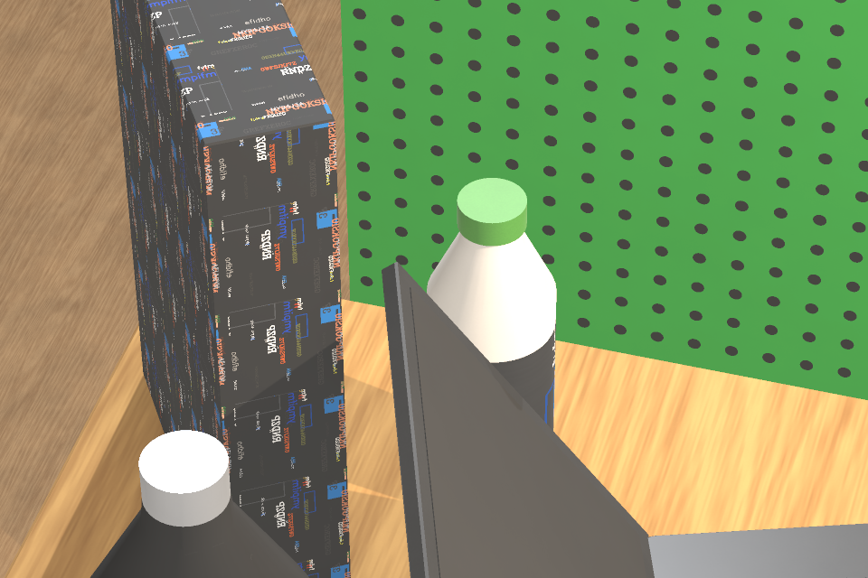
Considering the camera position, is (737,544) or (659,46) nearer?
(737,544)

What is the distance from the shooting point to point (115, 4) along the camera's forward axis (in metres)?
1.459

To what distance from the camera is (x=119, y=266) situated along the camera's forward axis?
2.927m

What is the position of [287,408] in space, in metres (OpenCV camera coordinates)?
(-0.061, 0.050, 1.410)

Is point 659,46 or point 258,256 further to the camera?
point 659,46

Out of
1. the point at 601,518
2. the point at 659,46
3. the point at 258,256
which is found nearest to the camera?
the point at 258,256

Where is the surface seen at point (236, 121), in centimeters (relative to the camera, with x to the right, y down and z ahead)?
(-7.7, -6.5, 131.5)

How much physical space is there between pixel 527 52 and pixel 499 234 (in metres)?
0.500

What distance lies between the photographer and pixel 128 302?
2.892m

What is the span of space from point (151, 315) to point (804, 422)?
1.017 ft

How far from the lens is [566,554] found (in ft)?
4.646

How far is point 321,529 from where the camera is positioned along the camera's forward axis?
1464 mm

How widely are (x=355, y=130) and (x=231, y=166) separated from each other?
2.283ft

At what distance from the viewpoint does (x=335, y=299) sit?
4.521 feet

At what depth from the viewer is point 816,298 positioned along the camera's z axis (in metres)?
1.992

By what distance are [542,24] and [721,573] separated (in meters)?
0.500

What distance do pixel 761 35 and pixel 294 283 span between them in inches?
22.88

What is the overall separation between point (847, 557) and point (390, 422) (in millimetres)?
228

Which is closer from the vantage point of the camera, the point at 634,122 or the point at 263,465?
the point at 263,465

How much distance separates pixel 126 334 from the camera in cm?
286.3

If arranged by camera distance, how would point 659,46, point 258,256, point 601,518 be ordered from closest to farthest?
point 258,256
point 601,518
point 659,46

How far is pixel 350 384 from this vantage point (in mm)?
1615

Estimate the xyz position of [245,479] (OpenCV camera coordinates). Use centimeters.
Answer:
(-7.9, 8.0, 143.0)
